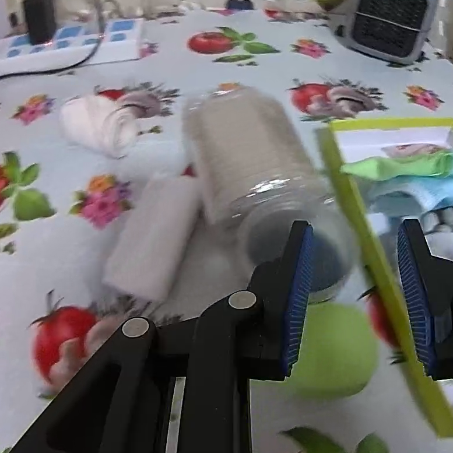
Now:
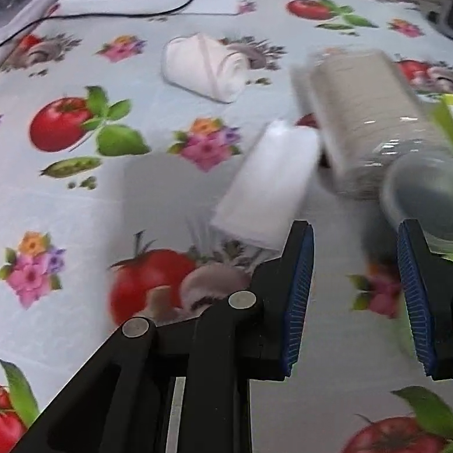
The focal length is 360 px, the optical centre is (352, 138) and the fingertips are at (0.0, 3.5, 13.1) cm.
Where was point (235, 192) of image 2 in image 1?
[121, 249]
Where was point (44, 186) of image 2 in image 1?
out of view
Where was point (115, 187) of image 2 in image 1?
[30, 249]
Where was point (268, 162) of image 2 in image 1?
[148, 218]
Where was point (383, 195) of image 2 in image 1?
[239, 247]
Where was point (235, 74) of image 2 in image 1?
[122, 129]
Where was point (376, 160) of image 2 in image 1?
[238, 210]
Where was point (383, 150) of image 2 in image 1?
[245, 199]
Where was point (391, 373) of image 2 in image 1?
[278, 415]
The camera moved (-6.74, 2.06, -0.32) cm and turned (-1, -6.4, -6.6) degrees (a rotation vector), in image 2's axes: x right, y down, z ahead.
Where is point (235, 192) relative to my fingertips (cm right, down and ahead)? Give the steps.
Match in image 1: (121, 249)
Lens distortion: too large to triangulate
Estimated depth ≈ 22.1 cm
Right of the camera ≈ -7.5 cm
Down from the camera ≈ 3.5 cm
Offset = (right, down, depth) − fingertips = (-7.5, 3.5, 22.1) − (0.0, 3.5, 13.1) = (-7.5, 0.0, 9.0) cm
Would the fingertips close on that exact spot? no
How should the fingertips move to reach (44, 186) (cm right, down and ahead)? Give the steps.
Match in image 1: out of view, so can't triangulate
Estimated depth ≈ 19.2 cm
Right of the camera ≈ -22.9 cm
Down from the camera ≈ 3.6 cm
Offset = (right, down, depth) − fingertips = (-22.9, 3.6, 19.2) − (0.0, 3.5, 13.1) = (-22.9, 0.1, 6.1) cm
Would the fingertips close on that exact spot? no
